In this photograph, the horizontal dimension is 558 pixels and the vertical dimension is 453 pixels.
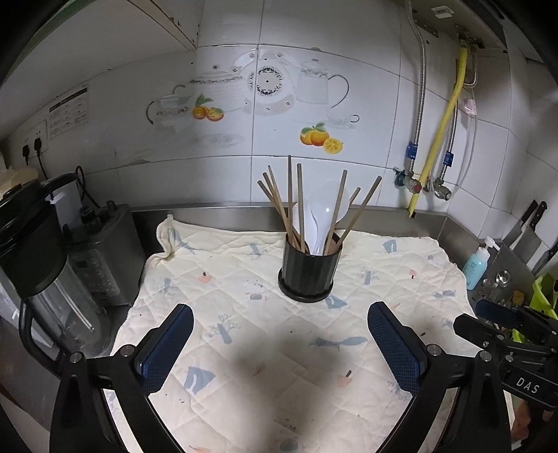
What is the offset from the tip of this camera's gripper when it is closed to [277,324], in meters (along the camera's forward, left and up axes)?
(0.216, 0.004, -0.106)

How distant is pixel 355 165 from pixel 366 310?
1.061ft

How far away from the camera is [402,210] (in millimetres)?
533

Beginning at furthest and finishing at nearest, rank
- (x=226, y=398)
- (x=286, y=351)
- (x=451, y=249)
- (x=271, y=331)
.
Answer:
(x=451, y=249) > (x=271, y=331) > (x=286, y=351) > (x=226, y=398)

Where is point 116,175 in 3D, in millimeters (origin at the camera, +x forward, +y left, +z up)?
(386, 387, 157)

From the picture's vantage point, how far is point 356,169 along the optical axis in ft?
1.536

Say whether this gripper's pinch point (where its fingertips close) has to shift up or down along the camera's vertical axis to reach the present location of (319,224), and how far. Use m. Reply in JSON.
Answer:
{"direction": "up", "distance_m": 0.067}

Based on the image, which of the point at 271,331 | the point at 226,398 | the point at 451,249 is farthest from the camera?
the point at 451,249

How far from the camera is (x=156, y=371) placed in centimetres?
6.5

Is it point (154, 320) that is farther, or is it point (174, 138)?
point (174, 138)

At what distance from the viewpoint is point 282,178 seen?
0.463 m

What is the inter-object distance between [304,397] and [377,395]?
4.41 inches

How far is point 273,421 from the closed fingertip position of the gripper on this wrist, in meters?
0.216

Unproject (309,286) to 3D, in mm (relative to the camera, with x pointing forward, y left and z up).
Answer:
(375, -53, -79)

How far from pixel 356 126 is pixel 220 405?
571 millimetres

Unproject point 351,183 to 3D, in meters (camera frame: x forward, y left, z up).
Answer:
(0.489, -0.175, 0.141)

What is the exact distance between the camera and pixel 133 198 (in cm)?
42.7

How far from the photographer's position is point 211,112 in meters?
0.357

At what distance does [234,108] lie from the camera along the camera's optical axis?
1.182 feet

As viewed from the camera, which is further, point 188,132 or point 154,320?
point 188,132

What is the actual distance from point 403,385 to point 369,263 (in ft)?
1.529

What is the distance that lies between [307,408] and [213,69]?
23.30 inches

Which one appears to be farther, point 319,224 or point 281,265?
point 281,265

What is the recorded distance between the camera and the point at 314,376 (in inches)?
10.62

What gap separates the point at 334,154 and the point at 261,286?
1.070ft

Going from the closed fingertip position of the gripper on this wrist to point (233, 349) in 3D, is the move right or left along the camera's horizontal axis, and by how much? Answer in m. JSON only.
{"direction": "left", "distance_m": 0.071}

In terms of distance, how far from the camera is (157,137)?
36.2 cm
